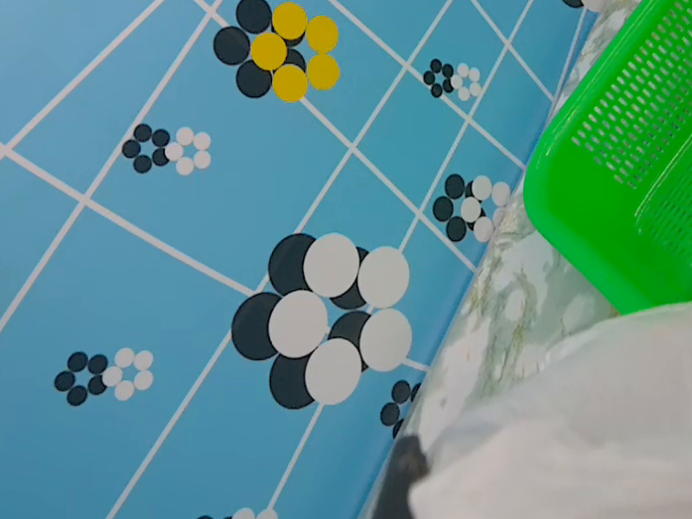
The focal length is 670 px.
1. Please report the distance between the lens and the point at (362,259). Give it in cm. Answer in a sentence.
From where the picture was taken, the point at (362,259) is about 66.6 centimetres away.
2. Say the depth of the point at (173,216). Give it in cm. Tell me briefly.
The depth of the point at (173,216) is 59.2 centimetres.
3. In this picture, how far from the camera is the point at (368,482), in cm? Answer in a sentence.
The range from the camera to the point at (368,482) is 69.9 centimetres.
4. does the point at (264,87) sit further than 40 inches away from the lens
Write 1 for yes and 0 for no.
0
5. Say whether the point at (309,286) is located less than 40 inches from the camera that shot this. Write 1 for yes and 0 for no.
1
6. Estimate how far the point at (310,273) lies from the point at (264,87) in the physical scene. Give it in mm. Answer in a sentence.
The segment joining the point at (264,87) and the point at (310,273) has a length of 167 millimetres.
